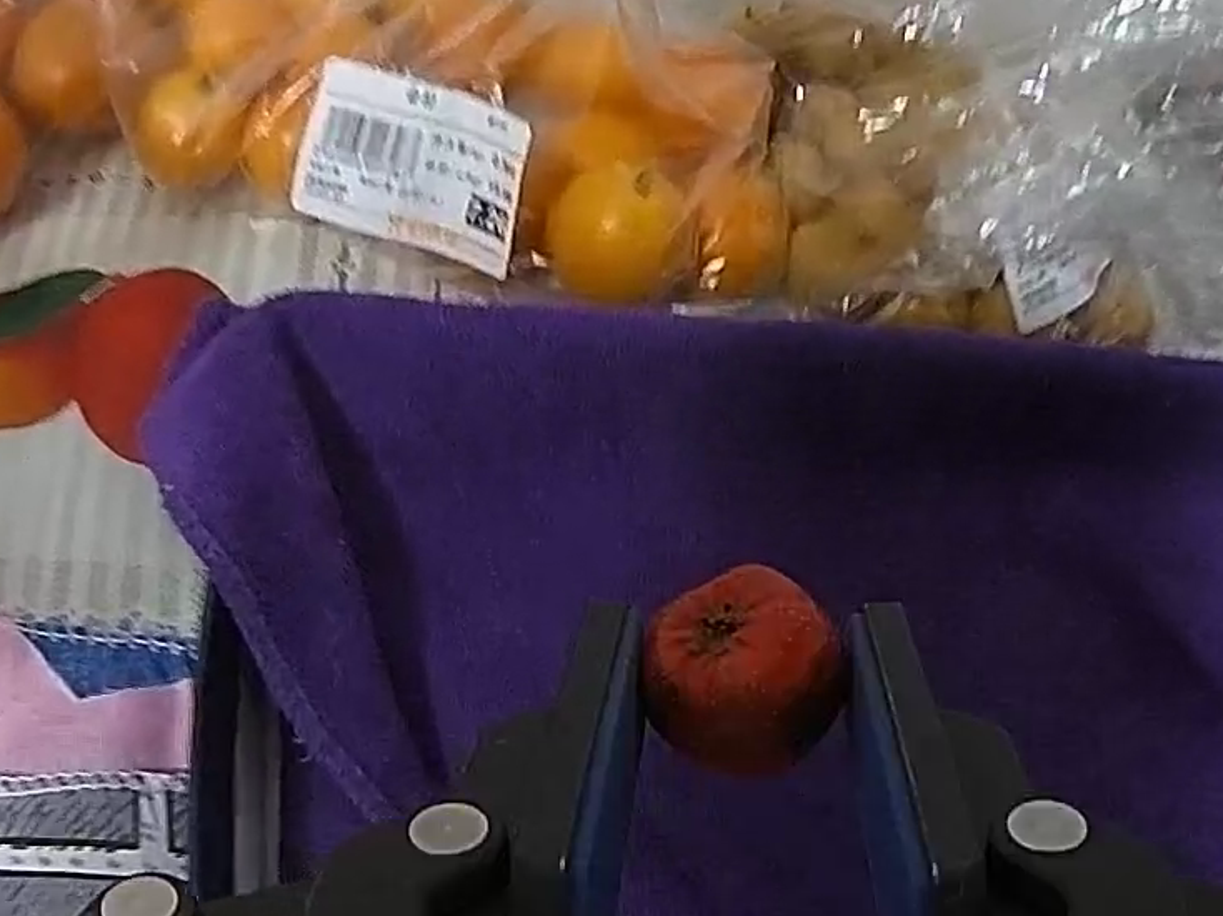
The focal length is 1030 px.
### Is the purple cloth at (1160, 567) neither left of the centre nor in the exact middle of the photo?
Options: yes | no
yes

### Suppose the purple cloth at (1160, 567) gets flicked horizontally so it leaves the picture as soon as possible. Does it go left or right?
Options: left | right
right

